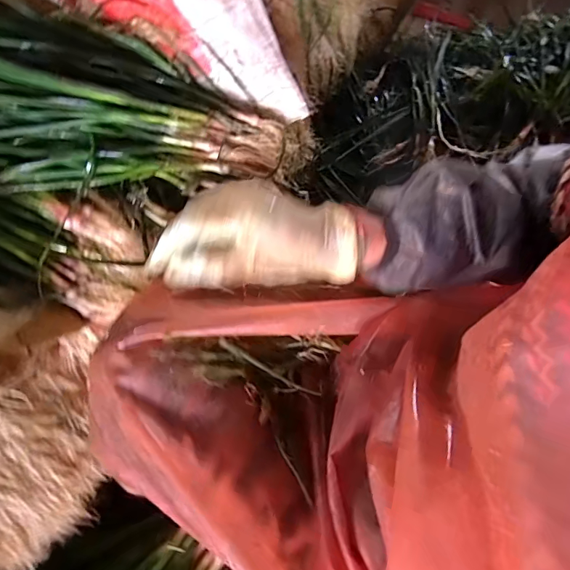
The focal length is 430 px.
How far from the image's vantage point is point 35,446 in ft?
1.59

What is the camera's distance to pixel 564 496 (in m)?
0.18

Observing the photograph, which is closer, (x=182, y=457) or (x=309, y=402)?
(x=182, y=457)

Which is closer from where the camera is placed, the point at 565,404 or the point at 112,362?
the point at 565,404

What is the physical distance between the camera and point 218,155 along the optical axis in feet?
1.73

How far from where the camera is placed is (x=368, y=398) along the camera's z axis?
382 millimetres

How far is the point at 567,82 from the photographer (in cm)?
72.4

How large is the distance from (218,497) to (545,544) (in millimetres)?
238

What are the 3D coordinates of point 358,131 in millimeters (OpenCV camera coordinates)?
(134, -287, 802)

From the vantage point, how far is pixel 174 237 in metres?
0.31

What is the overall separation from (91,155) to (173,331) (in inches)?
9.92

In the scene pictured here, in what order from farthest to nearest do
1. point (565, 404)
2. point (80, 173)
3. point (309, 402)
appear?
point (80, 173) → point (309, 402) → point (565, 404)

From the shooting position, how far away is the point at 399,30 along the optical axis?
1211mm

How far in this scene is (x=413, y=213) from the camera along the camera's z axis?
12.94 inches

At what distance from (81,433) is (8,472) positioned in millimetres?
85

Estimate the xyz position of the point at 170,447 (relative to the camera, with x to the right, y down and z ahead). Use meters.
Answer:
(-0.095, 0.133, 0.352)

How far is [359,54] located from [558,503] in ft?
3.70

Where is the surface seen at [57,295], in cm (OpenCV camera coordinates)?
(-27.5, 1.3, 50.7)

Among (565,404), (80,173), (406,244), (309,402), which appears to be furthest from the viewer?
(80,173)

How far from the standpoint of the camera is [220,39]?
0.53m

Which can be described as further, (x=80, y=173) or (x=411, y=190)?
(x=80, y=173)

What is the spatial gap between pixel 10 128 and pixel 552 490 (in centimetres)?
58.9

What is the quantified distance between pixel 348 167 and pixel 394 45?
0.64m
